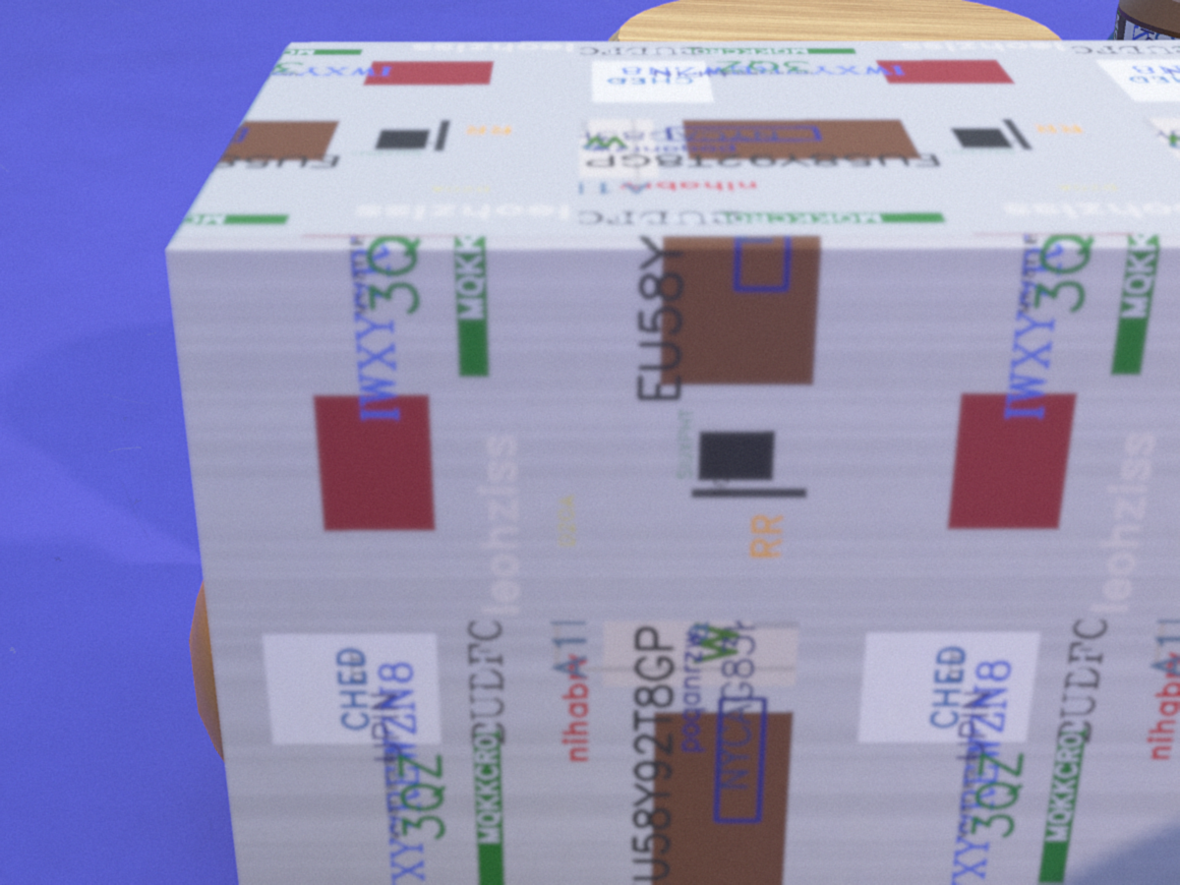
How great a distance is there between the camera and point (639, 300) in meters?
0.141

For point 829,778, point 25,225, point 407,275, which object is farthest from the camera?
point 25,225

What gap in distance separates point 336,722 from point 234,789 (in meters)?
0.012

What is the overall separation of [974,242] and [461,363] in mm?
42

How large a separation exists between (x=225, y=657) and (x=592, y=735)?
0.109 feet

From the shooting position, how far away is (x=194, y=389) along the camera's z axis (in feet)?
0.473

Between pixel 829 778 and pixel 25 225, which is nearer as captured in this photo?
pixel 829 778

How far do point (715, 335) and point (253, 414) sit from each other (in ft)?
0.125

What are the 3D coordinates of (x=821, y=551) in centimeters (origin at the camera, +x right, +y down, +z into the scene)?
(2.0, 0.9, 15.1)

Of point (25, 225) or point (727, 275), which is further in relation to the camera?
point (25, 225)

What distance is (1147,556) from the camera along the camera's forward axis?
0.151 m

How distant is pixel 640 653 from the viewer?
0.156 m

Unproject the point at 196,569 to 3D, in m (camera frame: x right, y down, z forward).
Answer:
(-0.089, 0.029, 0.401)

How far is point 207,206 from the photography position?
145 millimetres

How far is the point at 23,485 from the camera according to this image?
0.438 meters

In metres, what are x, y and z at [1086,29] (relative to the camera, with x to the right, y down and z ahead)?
(0.237, -0.197, 0.847)

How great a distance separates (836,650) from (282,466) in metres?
0.050

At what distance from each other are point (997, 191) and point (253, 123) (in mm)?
68

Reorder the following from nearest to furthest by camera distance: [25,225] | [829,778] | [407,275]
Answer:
1. [407,275]
2. [829,778]
3. [25,225]

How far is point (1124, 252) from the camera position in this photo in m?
0.139

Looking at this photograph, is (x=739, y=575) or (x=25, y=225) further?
(x=25, y=225)

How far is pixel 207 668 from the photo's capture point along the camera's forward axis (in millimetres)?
295

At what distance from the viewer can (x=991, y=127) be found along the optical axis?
16.5cm
